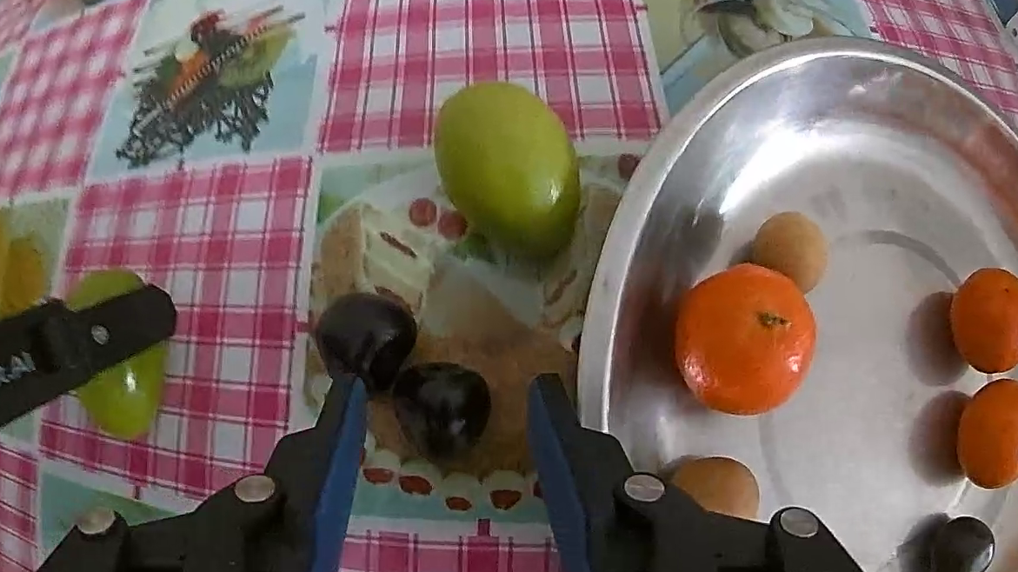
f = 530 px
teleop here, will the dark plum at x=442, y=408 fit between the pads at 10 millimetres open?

no

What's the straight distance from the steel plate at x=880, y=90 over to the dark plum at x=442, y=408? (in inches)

Somewhere around 7.3 inches.

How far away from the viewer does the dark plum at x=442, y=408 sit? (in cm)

13.0 centimetres from the camera.

